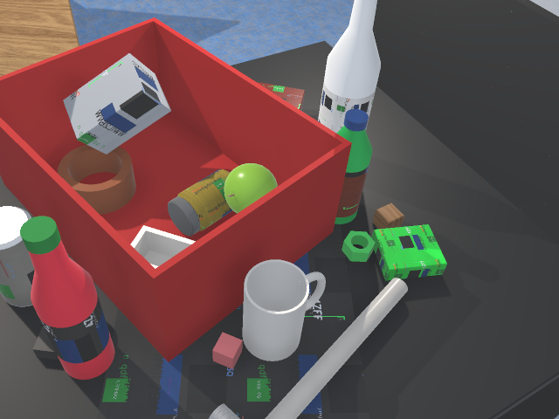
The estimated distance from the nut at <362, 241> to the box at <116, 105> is 15 in.
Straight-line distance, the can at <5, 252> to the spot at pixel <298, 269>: 13 in.
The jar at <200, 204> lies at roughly 29 in from the camera.
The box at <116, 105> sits 29 in from the camera.
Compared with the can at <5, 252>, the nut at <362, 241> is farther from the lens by 7 in.
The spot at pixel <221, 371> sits 25 in from the camera.
